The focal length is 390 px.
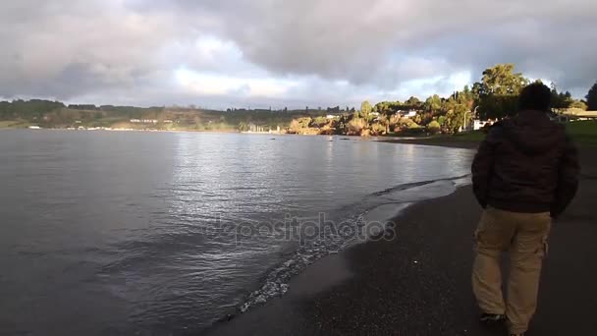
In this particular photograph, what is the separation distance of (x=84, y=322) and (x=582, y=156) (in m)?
48.3

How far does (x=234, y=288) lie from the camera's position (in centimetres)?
798

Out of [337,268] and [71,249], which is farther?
[71,249]

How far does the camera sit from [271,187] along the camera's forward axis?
24.6m

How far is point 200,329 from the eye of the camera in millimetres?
6156

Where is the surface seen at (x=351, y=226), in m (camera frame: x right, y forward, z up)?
(1.81, 13.42, -2.01)

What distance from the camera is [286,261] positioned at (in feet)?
31.2

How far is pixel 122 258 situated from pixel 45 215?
7.99m

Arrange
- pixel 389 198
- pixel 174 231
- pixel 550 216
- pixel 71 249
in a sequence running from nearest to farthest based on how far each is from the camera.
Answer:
pixel 550 216 < pixel 71 249 < pixel 174 231 < pixel 389 198

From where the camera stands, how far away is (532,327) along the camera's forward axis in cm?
536

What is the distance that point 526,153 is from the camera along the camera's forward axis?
4.76 meters

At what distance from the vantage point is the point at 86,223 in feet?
47.8

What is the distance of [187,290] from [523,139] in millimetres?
6587

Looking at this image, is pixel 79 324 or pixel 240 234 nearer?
pixel 79 324

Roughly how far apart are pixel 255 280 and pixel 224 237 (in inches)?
169

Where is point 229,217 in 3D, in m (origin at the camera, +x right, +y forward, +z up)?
(-2.75, 15.52, -1.97)

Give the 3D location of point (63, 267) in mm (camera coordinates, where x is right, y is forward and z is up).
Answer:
(-5767, 9578, -2444)

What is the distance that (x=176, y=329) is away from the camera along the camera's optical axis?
623cm

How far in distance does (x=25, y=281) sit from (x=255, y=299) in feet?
17.7

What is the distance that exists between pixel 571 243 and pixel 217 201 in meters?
14.5

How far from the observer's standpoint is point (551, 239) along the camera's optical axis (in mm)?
9844

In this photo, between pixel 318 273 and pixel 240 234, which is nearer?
pixel 318 273

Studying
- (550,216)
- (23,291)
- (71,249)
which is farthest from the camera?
(71,249)
